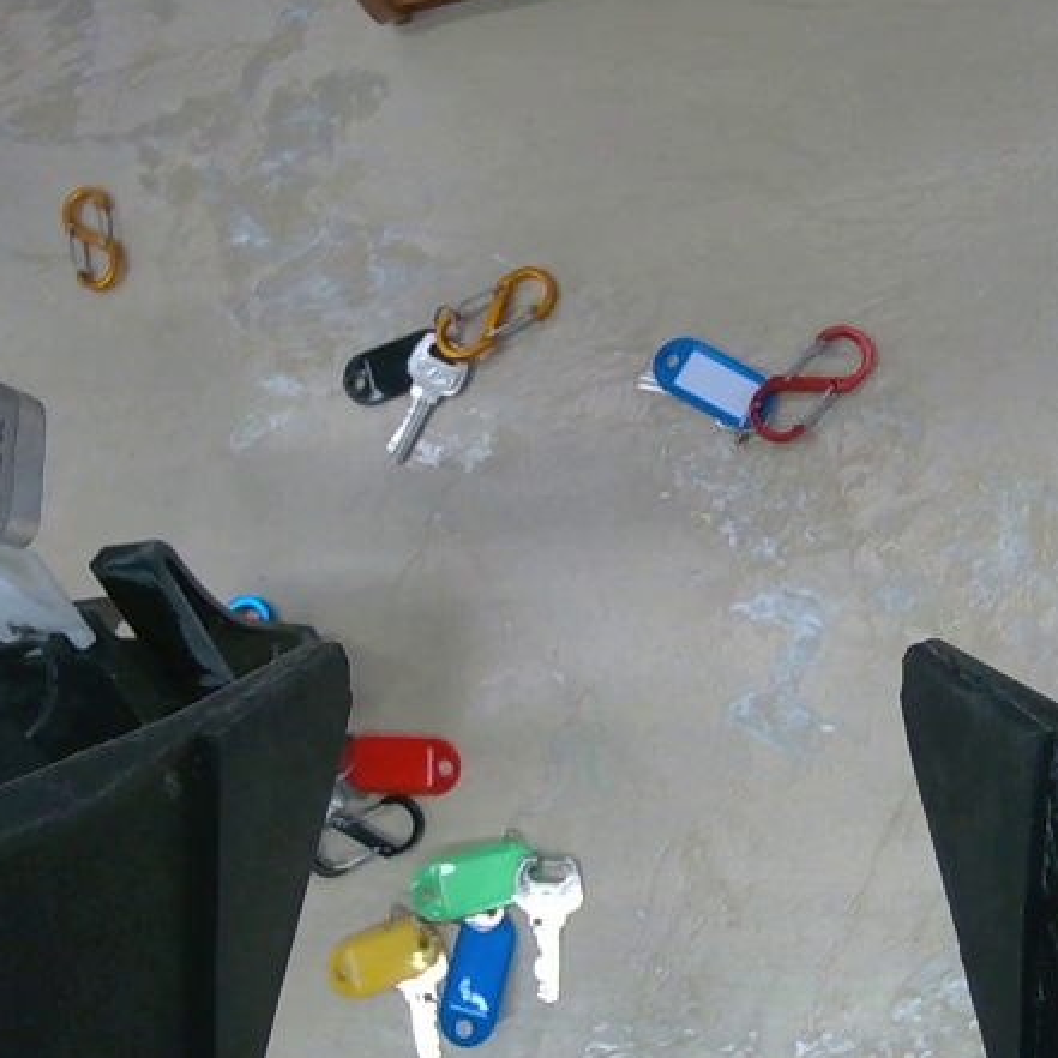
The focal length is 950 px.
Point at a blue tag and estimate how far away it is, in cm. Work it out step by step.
Pixel: (483, 951)
Endpoints: (462, 1047), (488, 930)
Apparent size = √((488 - 462)² + (1047 - 930)²) = 120 px
True size ≈ 4.1 cm
Distance = focal length · true size / apparent size = 950 · 4.1 / 120 = 32.5 cm
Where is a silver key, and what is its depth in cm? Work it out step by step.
Pixel: (548, 896)
Endpoints: (548, 857), (548, 1001)
Apparent size = 1001 - 857 = 144 px
True size ≈ 5.2 cm
Distance = focal length · true size / apparent size = 950 · 5.2 / 144 = 34.3 cm
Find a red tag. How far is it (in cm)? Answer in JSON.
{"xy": [418, 766], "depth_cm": 36.1}
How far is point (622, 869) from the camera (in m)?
0.342
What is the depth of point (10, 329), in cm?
43.7
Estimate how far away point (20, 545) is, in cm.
22.8
